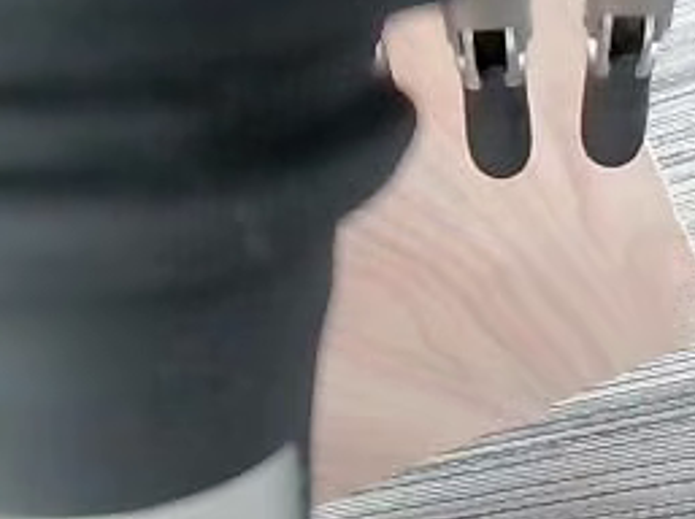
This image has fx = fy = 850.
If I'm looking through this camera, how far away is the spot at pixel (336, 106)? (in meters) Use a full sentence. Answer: The camera sees the spot at pixel (336, 106) at a depth of 0.065 m.
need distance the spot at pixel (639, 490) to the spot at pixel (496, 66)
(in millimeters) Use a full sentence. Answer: The spot at pixel (496, 66) lies at a distance from the spot at pixel (639, 490) of about 523 mm.
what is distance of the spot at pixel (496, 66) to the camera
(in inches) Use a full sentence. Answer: The camera sees the spot at pixel (496, 66) at a depth of 6.4 in.
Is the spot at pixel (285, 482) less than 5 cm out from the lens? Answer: no
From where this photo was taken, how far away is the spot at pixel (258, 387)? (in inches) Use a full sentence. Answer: The spot at pixel (258, 387) sits 2.9 in from the camera.
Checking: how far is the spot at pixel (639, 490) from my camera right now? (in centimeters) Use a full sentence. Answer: The range from the camera to the spot at pixel (639, 490) is 60.3 cm.
